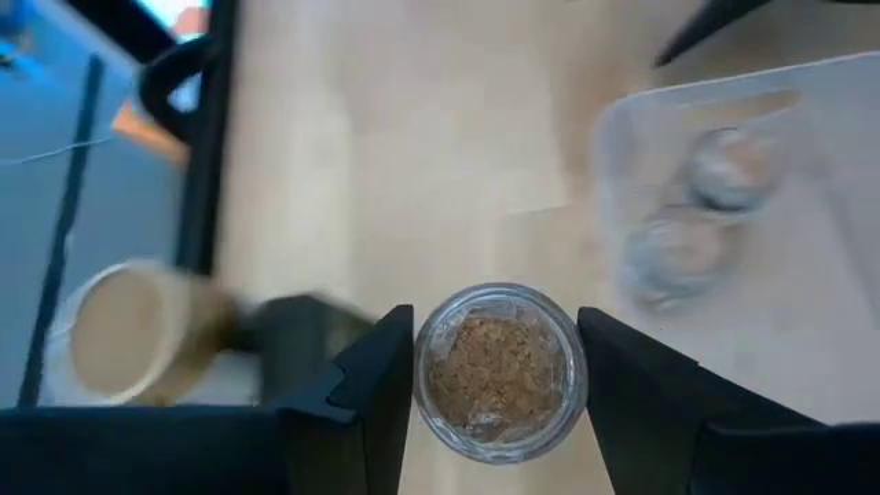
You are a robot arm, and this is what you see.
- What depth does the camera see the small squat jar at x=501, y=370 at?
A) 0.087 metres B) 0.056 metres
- A
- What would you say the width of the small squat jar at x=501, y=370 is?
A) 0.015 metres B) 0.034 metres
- B
